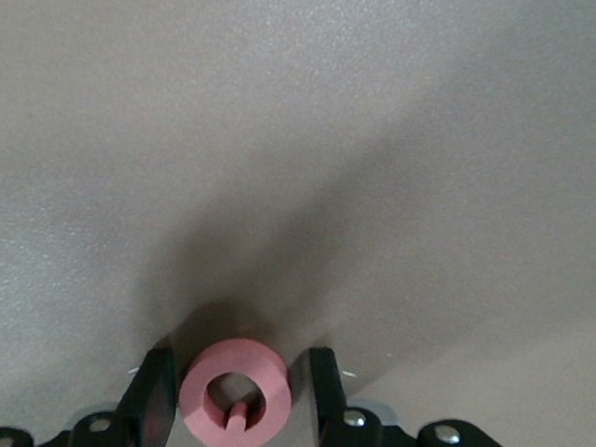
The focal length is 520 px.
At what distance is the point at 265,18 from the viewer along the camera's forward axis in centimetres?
13.6

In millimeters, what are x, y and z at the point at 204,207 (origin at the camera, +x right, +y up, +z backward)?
(-27, 5, -147)

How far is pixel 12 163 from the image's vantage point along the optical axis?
141 millimetres

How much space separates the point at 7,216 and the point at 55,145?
0.025 m

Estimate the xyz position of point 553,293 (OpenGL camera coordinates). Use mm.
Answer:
(75, -20, -158)

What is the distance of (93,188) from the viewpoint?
0.144m

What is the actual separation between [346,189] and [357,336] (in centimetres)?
4.4

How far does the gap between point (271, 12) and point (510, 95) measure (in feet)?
0.229

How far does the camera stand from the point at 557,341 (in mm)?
161

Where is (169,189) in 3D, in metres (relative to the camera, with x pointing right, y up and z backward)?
(-0.036, 0.010, -0.145)

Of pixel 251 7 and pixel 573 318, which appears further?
pixel 573 318

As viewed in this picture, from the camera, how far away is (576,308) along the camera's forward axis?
0.159 metres

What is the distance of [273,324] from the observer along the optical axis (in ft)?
0.511

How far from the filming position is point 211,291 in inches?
6.01

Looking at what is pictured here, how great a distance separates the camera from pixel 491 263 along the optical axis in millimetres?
155

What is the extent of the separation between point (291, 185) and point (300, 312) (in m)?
0.038

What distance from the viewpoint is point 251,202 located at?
5.80 inches

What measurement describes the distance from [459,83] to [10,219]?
13.2 centimetres

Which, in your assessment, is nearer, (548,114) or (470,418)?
(548,114)

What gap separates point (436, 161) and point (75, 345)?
119mm
